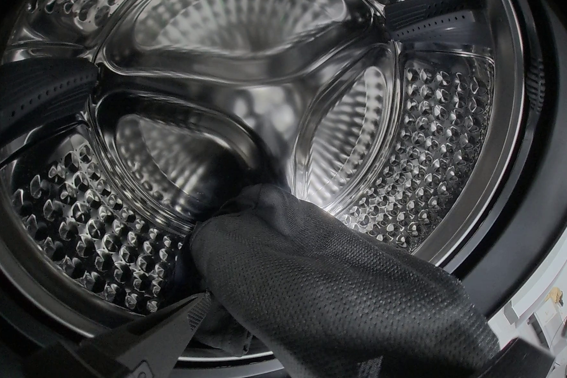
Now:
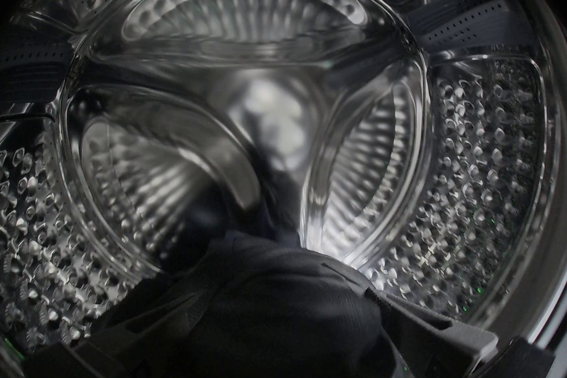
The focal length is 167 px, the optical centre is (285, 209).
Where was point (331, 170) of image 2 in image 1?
[313, 140]
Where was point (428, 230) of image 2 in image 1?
[389, 185]
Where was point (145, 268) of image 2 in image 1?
[182, 222]
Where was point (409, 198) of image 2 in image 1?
[377, 160]
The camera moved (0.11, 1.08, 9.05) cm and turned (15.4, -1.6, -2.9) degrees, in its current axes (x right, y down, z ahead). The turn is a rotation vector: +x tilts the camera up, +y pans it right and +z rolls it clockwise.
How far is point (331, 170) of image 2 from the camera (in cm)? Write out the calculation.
Match in image 1: (313, 140)
Lens distortion: small
Corrected for the turn = (313, 140) rotated by (-15.4, 1.6, 2.9) degrees = (318, 190)
Disparity in y = 190 − 170 = 20 px
Pixels from centre = 190 − 209 = -19 px
Depth = (focal length × move down − pixels from centre × move ahead) / disparity = (167 × 1.08 − (-19) × 9.05) / 20 = (180.36 − (-171.95)) / 20 = 352.31 / 20 = 17.6 cm
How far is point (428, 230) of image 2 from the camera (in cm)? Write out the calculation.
Match in image 1: (389, 185)
Lens distortion: too large to triangulate
Depth by eye ≈ 20.3 cm
